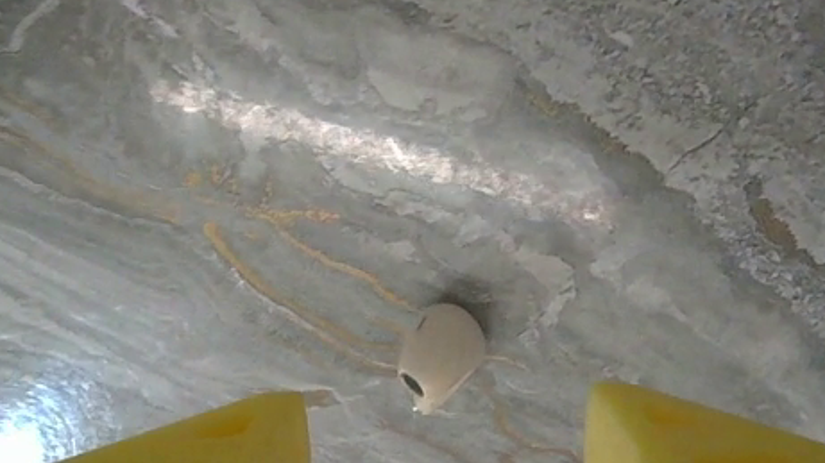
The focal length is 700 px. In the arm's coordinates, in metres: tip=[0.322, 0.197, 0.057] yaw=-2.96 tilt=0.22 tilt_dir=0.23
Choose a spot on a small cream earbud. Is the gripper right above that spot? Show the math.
Small cream earbud: pixel (442, 351)
Where the gripper would land: (495, 244)
Gap right in the image ≈ -0.009 m
Gap up in the image ≈ -0.020 m
Image right, in the arm's axes = (cos(yaw), sin(yaw)) = (cos(-2.96), sin(-2.96)) = (-0.984, -0.181)
Image up, in the arm's axes = (-sin(yaw), cos(yaw)) = (0.181, -0.984)
Move = gap right * image right + gap up * image up = -0.009 * (-0.984, -0.181) + (-0.020) * (0.181, -0.984) = (0.005, 0.021) m
New position = tip + move = (0.322, 0.197) + (0.005, 0.021) = (0.327, 0.218) m
Length of the move = sqrt(0.005^2 + 0.021^2) = 0.022 m
Lined up (within 0.02 m)? 0.022 >= 0.02, so no
